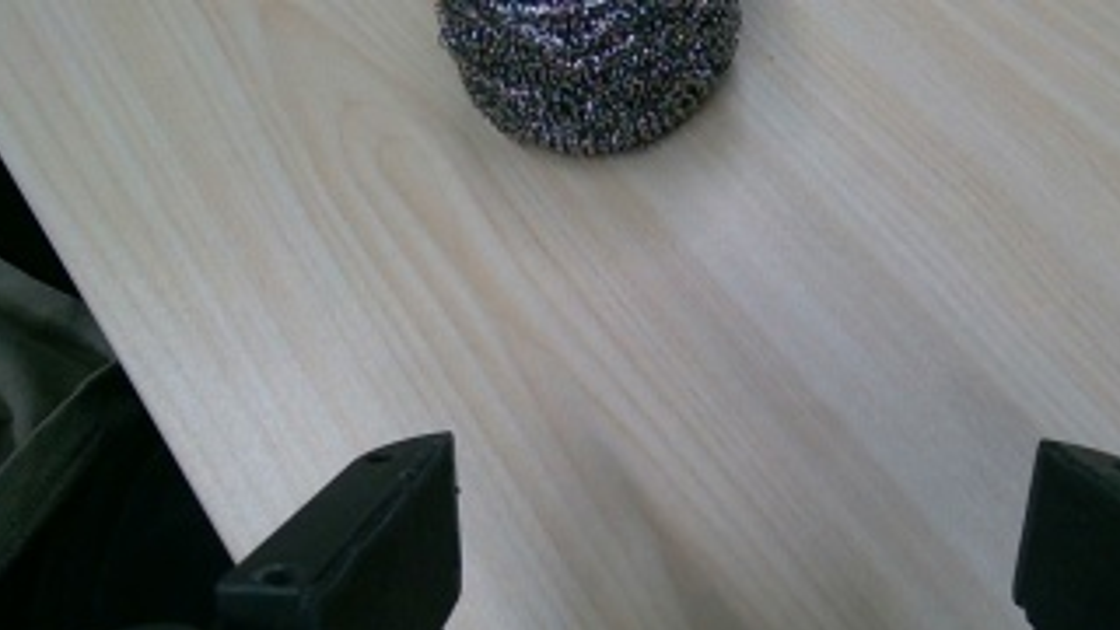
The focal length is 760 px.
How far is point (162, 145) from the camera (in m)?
0.170
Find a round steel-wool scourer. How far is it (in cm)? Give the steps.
Location: (589, 75)
Edges: (463, 77), (719, 77)
Size in pixels = 719 - 463 = 256 px
True size ≈ 5.1 cm
Depth = focal length * true size / size in pixels = 760 * 5.1 / 256 = 15.1 cm
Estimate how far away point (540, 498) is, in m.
0.144
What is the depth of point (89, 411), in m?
0.273
